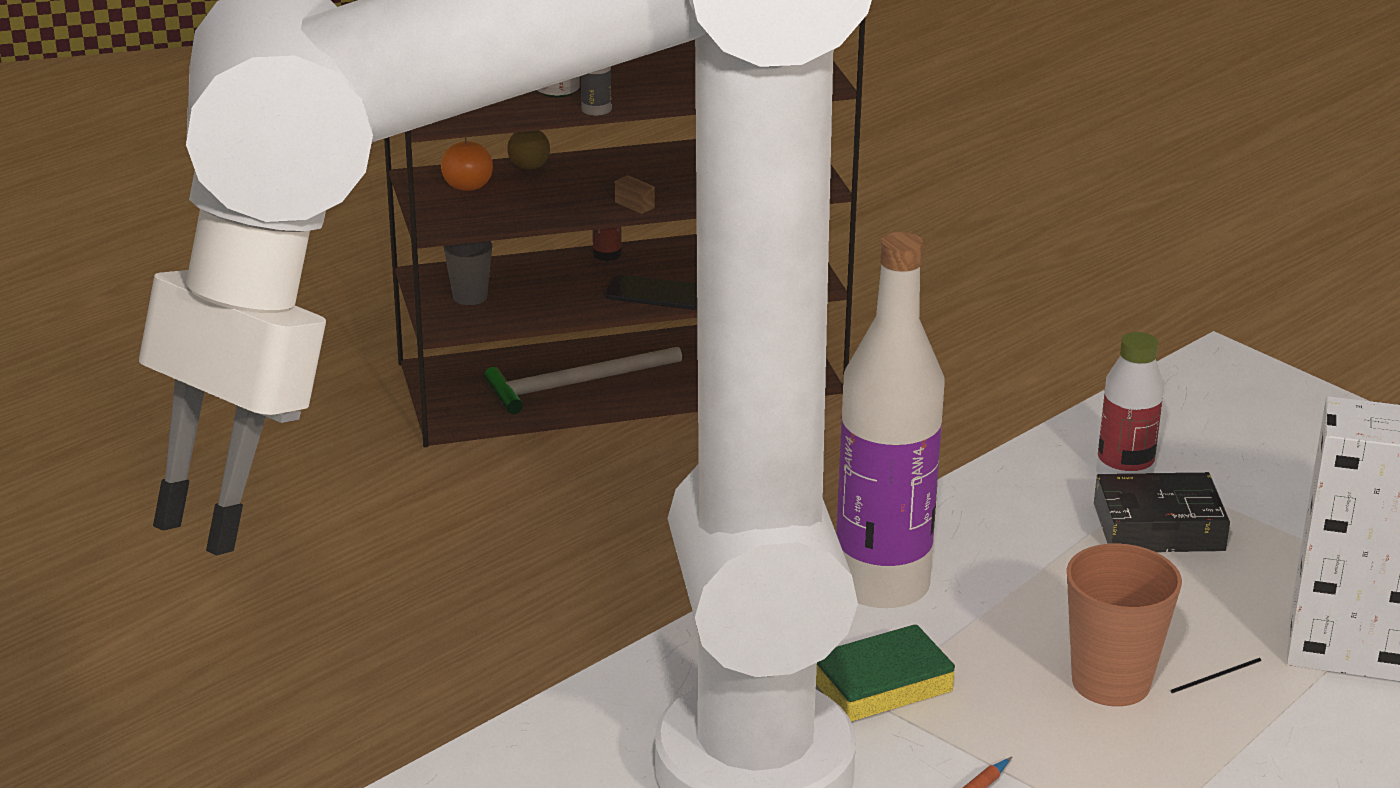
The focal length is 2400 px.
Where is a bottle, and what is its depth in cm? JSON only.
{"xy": [891, 440], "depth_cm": 178.8}
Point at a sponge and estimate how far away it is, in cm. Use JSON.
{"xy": [885, 672], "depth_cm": 175.2}
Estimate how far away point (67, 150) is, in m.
4.619
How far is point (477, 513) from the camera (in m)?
3.553
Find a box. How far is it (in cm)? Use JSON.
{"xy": [1162, 511], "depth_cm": 193.0}
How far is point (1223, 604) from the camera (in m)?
1.872
